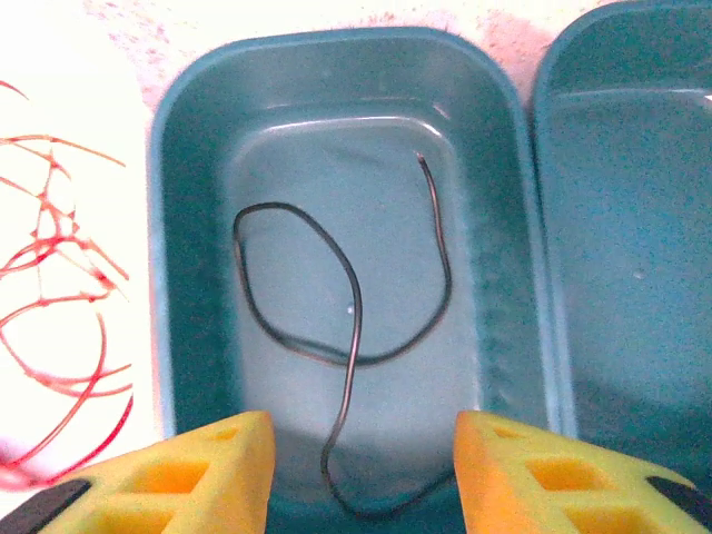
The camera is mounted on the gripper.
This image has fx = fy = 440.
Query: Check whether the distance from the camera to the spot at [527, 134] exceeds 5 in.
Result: yes
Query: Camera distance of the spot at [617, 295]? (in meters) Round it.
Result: about 0.25 m
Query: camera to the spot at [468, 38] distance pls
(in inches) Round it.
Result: about 10 in
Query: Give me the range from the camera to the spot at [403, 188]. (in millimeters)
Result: about 249 mm
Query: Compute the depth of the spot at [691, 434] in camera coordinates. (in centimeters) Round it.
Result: about 24 cm
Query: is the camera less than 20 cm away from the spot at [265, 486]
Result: yes
